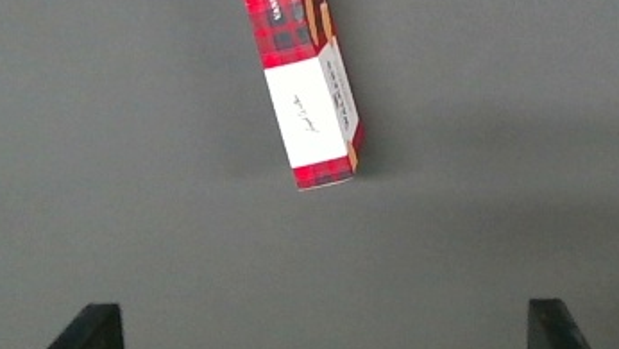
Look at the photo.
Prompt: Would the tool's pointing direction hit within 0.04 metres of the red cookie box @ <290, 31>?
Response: no

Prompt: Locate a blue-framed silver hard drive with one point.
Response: blue-framed silver hard drive not visible

